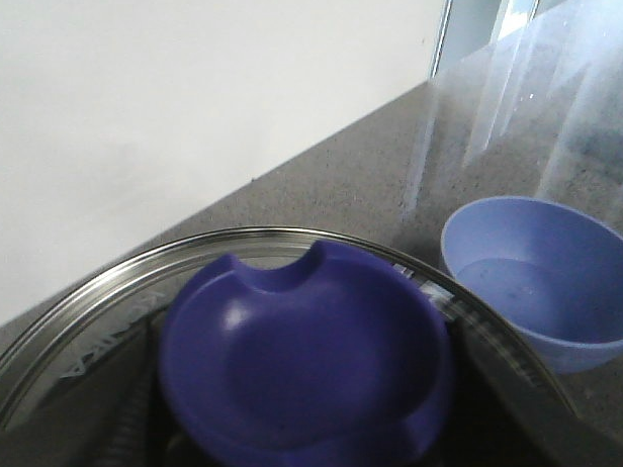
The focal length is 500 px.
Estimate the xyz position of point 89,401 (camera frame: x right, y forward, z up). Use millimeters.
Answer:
(-35, 81, -26)

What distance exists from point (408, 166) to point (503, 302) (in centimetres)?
20.4

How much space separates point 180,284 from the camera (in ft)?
0.590

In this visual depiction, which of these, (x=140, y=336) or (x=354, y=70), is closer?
(x=140, y=336)

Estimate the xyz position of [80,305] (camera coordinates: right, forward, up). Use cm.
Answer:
(-7.7, 16.8, -2.4)

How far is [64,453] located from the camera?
0.232 feet

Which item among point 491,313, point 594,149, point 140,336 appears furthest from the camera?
point 594,149

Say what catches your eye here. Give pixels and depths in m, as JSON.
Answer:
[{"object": "lid", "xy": [300, 362], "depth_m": 0.108}]

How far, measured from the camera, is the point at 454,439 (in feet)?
0.366

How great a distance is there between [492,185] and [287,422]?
1.593ft

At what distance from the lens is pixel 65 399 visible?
80 millimetres

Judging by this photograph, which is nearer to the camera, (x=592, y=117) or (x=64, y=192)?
(x=64, y=192)

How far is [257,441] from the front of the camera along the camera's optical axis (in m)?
0.095

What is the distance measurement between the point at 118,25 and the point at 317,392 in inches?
12.30

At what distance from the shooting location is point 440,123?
62.2cm

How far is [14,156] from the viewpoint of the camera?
31.8cm

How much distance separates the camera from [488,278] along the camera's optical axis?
41.5 centimetres

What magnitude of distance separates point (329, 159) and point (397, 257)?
354 mm
